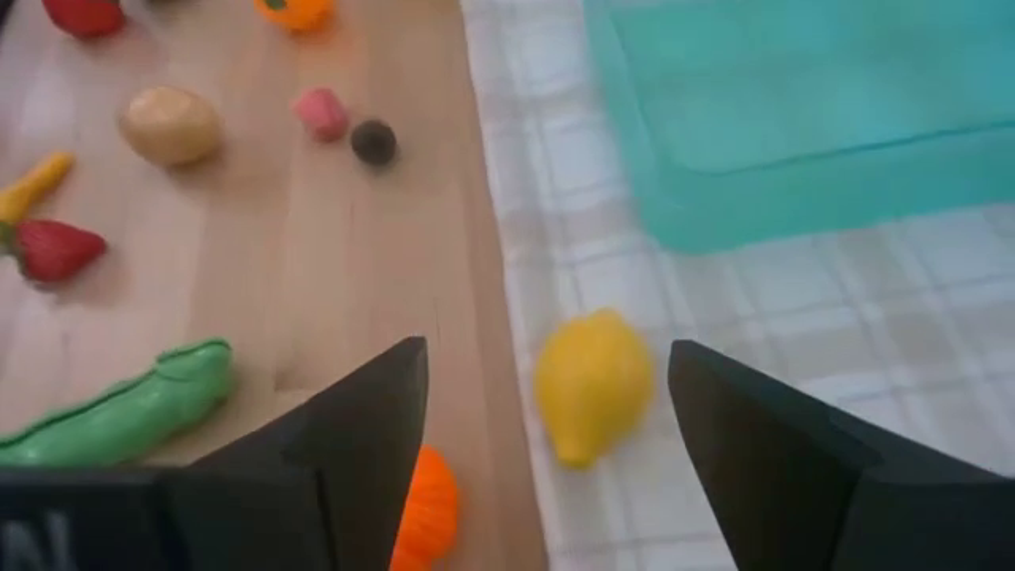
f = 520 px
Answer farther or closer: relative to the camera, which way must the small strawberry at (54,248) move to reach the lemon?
Closer
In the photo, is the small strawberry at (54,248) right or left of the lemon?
Left
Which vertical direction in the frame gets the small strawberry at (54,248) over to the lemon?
Down
